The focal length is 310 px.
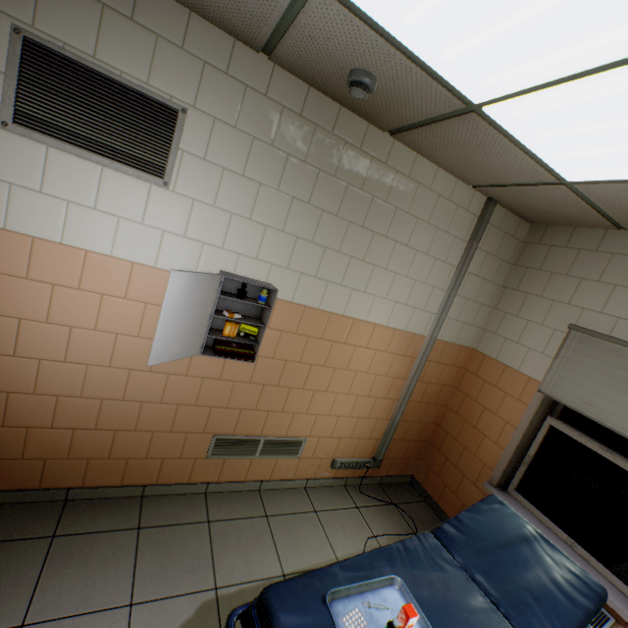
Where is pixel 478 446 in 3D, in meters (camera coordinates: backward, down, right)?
(-3.29, 1.39, 1.72)

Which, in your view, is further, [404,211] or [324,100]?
[404,211]

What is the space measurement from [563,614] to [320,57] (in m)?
3.34

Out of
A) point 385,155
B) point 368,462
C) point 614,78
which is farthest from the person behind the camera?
point 368,462

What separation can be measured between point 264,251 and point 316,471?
2326 millimetres

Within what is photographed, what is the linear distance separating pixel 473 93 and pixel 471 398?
2.93 meters

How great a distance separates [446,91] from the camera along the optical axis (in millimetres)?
1632

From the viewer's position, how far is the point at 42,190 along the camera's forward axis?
67.8 inches

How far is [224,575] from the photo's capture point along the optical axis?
2.19m

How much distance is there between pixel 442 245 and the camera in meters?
2.94

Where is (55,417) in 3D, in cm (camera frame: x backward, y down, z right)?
(-212, 70, -174)

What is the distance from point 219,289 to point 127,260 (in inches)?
23.2

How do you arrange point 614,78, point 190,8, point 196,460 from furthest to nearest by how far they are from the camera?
point 196,460 → point 190,8 → point 614,78

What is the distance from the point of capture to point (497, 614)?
1675 millimetres

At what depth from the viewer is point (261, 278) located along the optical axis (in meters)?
2.36

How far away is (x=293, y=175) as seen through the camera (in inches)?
87.1

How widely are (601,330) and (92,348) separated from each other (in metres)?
3.89

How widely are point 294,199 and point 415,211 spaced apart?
110 centimetres

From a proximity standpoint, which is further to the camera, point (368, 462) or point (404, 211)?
point (368, 462)

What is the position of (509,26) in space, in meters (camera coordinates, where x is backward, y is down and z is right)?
(-1.14, -1.04, 0.71)

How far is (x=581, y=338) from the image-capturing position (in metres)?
2.65

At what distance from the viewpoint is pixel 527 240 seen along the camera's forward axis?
330 cm
